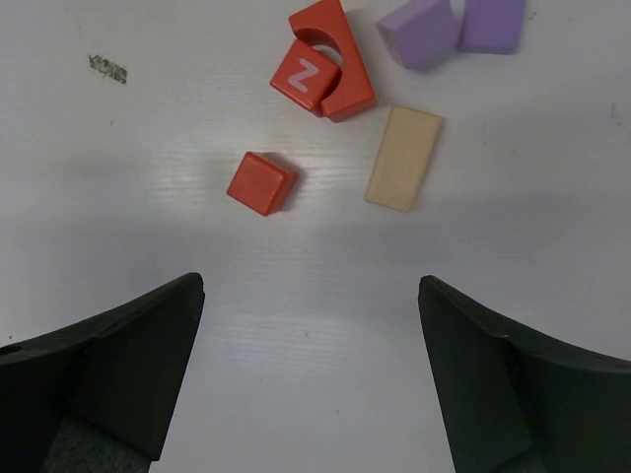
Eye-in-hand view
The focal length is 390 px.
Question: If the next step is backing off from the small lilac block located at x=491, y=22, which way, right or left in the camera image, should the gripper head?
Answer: left

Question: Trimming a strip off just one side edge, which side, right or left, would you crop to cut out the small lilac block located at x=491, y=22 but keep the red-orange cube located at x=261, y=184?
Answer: right

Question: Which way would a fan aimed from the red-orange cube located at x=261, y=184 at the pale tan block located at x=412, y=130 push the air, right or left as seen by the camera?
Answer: right

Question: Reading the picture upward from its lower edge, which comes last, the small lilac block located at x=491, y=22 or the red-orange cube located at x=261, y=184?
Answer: the small lilac block

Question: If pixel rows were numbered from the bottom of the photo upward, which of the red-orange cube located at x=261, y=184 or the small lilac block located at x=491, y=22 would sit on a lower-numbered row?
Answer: the red-orange cube

